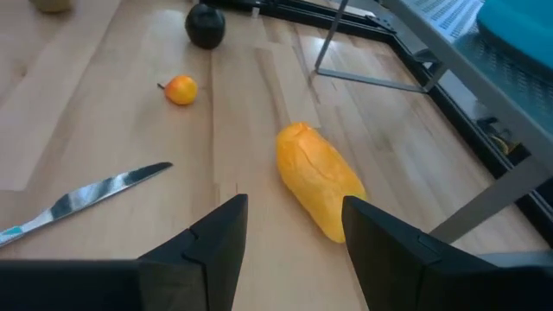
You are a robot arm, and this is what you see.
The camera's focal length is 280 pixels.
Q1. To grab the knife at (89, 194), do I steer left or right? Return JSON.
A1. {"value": "left"}

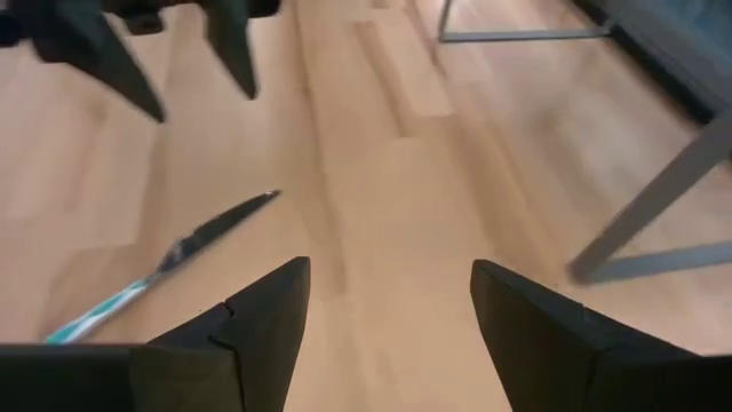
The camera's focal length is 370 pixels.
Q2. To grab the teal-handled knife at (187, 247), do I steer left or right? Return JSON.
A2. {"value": "left"}

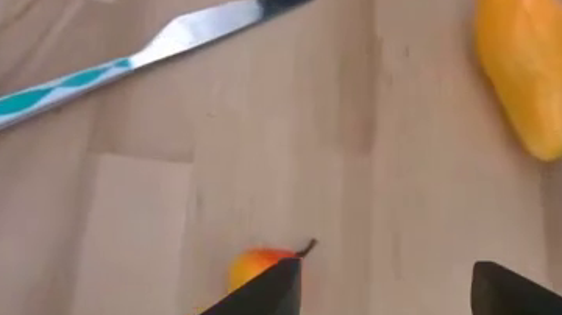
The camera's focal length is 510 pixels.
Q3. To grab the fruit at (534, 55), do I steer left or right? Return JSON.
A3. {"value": "right"}

